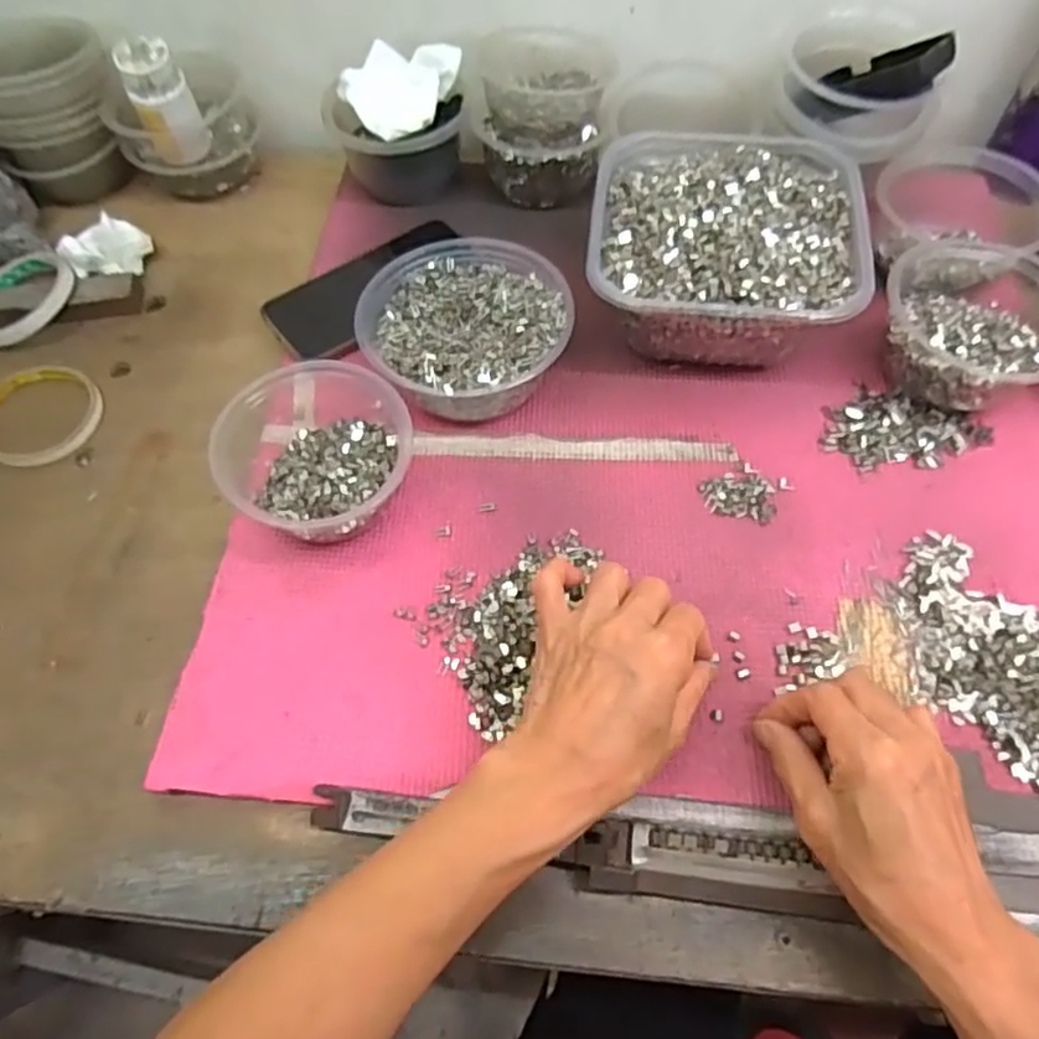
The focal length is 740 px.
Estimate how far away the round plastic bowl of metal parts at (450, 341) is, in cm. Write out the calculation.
Edge pixels: (353, 326), (574, 326)
Physical size ≈ 14.9 cm
Size in pixels = 574 - 353 = 221 px
Depth = focal length × physical size / size in pixels = 740 × 14.9 / 221 = 49.9 cm
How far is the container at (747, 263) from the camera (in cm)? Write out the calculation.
Edge pixels: (586, 251), (872, 251)
Physical size ≈ 19.8 cm
Size in pixels = 872 - 586 = 286 px
Depth = focal length × physical size / size in pixels = 740 × 19.8 / 286 = 51.2 cm
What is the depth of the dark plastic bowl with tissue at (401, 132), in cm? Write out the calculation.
Edge pixels: (383, 41), (384, 202)
Physical size ≈ 12.9 cm
Size in pixels = √((384 - 383)² + (202 - 41)²) = 161 px
Depth = focal length × physical size / size in pixels = 740 × 12.9 / 161 = 59.3 cm
